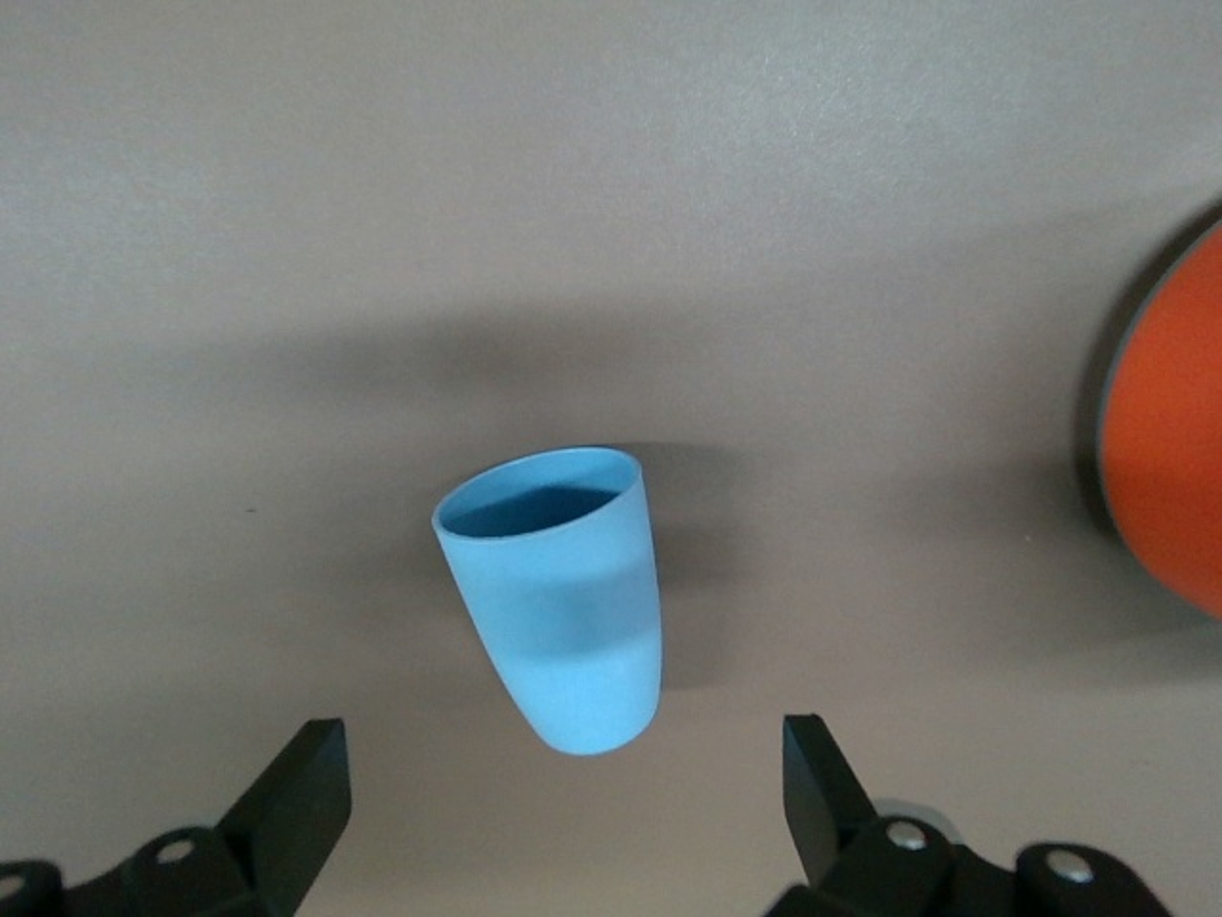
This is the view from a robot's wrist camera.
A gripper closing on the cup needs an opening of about 0.07 m.
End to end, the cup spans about 0.12 m.
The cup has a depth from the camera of 0.25 m.
